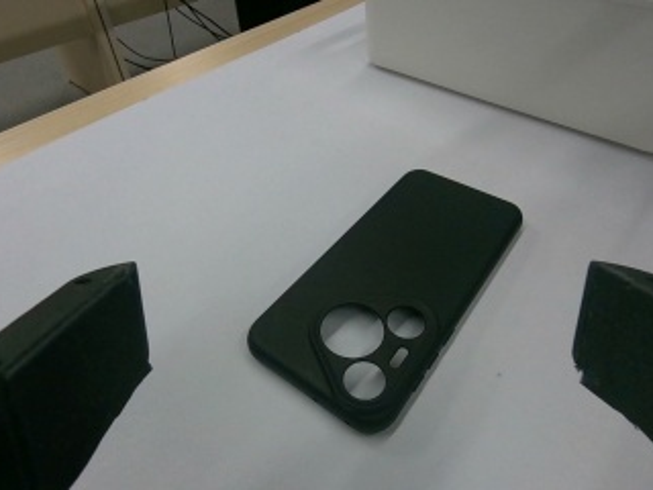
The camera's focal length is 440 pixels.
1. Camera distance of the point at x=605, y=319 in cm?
8.1 centimeters.
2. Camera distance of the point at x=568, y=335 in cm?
21.3 centimeters.
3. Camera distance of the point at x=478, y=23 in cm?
32.8 centimeters.
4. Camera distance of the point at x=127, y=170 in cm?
31.7 centimeters.
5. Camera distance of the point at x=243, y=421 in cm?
18.6 centimeters.
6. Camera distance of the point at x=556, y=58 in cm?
30.8 centimeters.
